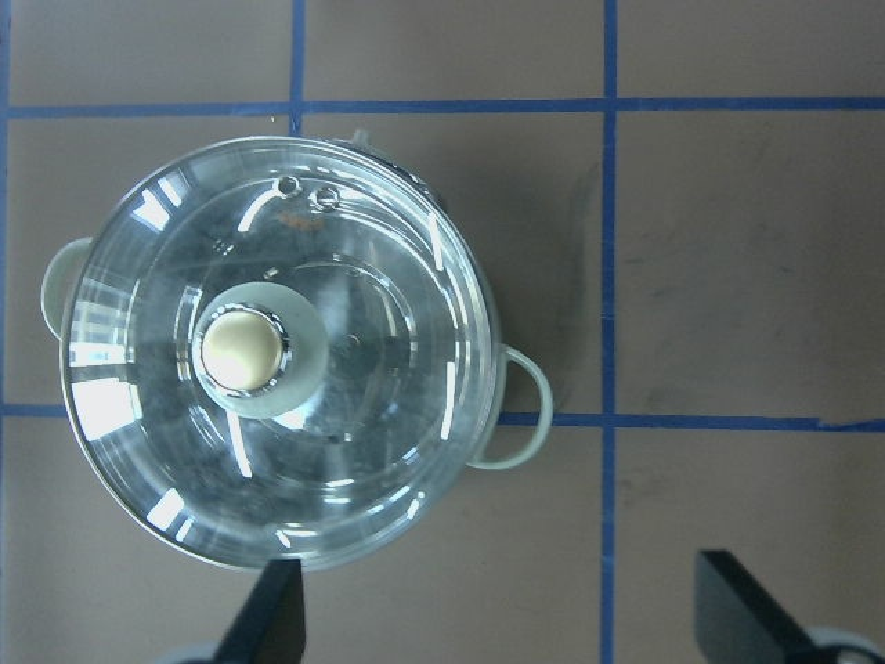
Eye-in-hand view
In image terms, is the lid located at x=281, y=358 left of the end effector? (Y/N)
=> Y.
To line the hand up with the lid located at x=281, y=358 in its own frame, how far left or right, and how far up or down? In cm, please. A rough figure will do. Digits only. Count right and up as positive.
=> [-9, 3]
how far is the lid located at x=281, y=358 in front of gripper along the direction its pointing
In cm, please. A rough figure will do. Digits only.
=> 14
